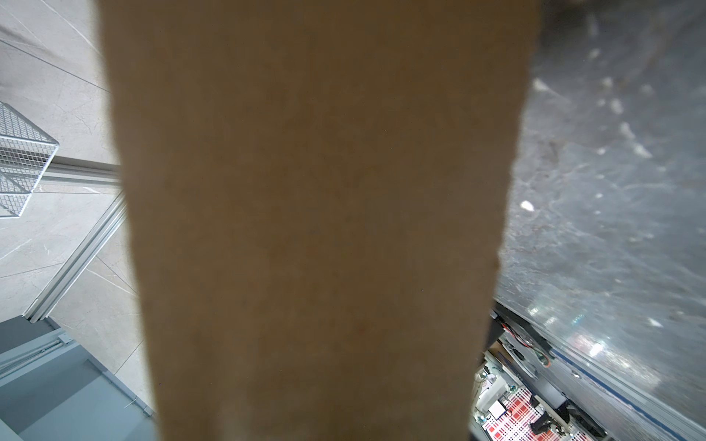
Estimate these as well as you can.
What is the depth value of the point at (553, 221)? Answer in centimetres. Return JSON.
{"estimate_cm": 10.7}
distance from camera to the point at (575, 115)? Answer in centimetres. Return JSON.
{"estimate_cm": 6.5}
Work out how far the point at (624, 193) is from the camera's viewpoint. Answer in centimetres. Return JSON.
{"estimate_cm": 7.1}
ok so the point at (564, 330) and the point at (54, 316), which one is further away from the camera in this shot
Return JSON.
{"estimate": "point at (54, 316)"}
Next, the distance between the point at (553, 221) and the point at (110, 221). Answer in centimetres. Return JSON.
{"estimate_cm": 97.5}
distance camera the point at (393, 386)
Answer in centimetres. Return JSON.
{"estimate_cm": 6.8}
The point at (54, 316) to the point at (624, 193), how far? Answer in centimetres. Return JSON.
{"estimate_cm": 120.7}
